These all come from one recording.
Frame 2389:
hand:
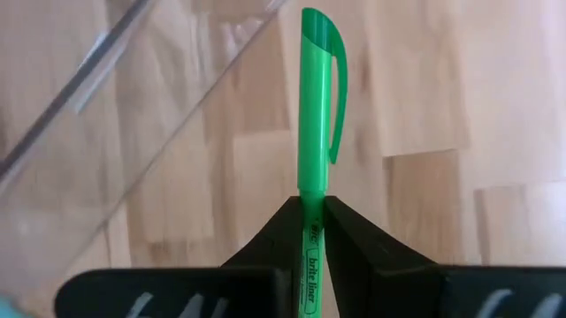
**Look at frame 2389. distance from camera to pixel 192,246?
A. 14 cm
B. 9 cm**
A

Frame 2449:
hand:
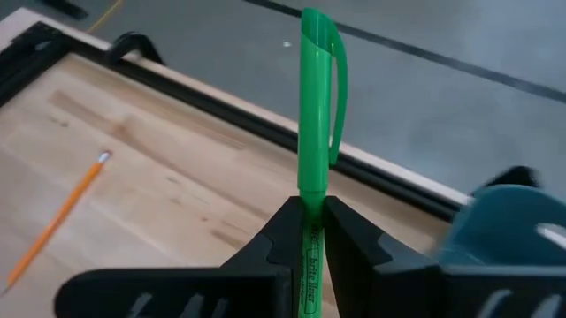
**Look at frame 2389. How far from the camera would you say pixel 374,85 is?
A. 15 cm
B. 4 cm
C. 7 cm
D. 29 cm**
A

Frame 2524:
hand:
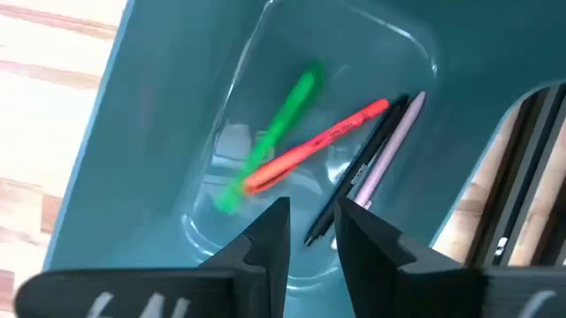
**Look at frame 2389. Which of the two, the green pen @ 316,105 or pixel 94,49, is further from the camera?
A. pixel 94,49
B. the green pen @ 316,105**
A

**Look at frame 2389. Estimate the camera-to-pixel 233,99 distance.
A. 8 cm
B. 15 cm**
B

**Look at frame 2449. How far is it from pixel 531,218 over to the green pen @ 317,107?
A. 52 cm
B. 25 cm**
B

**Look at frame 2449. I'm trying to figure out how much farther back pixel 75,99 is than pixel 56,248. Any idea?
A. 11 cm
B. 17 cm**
A

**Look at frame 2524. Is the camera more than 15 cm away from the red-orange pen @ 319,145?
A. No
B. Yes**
B

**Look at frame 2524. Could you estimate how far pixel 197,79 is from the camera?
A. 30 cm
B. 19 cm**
B

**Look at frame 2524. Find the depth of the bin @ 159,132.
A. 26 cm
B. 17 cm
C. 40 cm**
B

